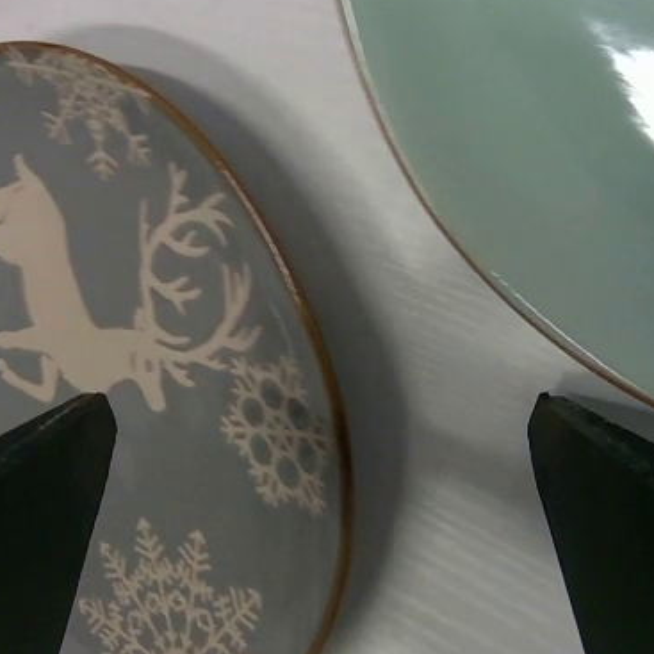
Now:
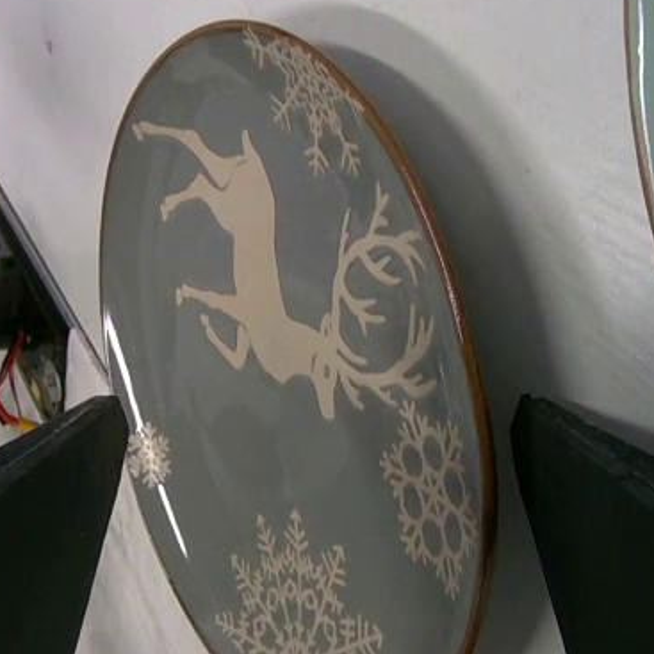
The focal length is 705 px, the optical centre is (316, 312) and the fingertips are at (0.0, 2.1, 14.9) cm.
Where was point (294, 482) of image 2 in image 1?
[134, 489]
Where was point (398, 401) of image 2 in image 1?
[228, 362]
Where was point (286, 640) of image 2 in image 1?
out of view
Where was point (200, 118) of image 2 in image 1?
out of view
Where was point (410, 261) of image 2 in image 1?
[216, 225]
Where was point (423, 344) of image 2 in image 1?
[242, 298]
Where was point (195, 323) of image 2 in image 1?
out of view
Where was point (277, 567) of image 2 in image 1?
[133, 588]
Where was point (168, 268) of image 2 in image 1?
out of view
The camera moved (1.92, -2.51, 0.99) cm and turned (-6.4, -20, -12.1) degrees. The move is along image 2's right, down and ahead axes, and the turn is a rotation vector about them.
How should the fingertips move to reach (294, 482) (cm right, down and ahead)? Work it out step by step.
In image 1: (134, 489)
Lens distortion: small
Corrected for the turn = (134, 489) rotated by (6.4, 20, 12.1) degrees = (361, 388)
Parallax in y = 388 − 482 = -94 px
Pixels from centre = 388 − 312 = 76 px
Depth = (focal length × move down − pixels from centre × move ahead) / parallax = (705 × (-2.51) − 76 × 0.99) / (-94) = (-1769.55 − 75.24) / (-94) = -1844.79 / (-94) = 19.6 cm
Right of the camera = (x − centre x) × depth / focal length = (294 − 316) × 19.6 / 705 = -0.6 cm
Down from the camera = (y − centre y) × depth / focal length = (482 − 312) × 19.6 / 705 = 4.7 cm
Offset = (right, down, depth) − fingertips = (-0.6, 4.7, 19.6) − (0.0, 2.1, 14.9) = (-0.6, 2.6, 4.7) cm
Between the fingers? no
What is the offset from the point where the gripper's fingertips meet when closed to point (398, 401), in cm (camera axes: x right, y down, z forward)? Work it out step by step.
In image 1: (228, 362)
Lens distortion: small
Corrected for the turn = (228, 362) rotated by (6.4, 20, 12.1) degrees = (475, 290)
Parallax in y = 290 − 401 = -111 px
Pixels from centre = 290 − 312 = -22 px
Depth = (focal length × move down − pixels from centre × move ahead) / parallax = (705 × (-2.51) − (-22) × 0.99) / (-111) = (-1769.55 − (-21.78)) / (-111) = -1747.77 / (-111) = 15.7 cm
Right of the camera = (x − centre x) × depth / focal length = (398 − 316) × 15.7 / 705 = 1.8 cm
Down from the camera = (y − centre y) × depth / focal length = (401 − 312) × 15.7 / 705 = 2.0 cm
Offset = (right, down, depth) − fingertips = (1.8, 2.0, 15.7) − (0.0, 2.1, 14.9) = (1.8, -0.1, 0.8) cm
Between the fingers? maybe
